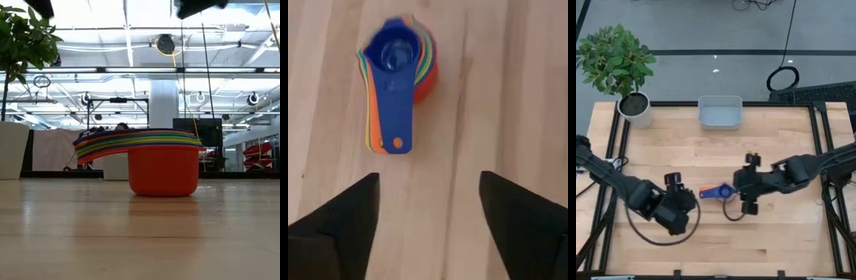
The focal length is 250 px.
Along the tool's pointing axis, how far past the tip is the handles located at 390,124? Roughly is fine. 14cm
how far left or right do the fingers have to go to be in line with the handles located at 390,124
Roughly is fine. left 3cm
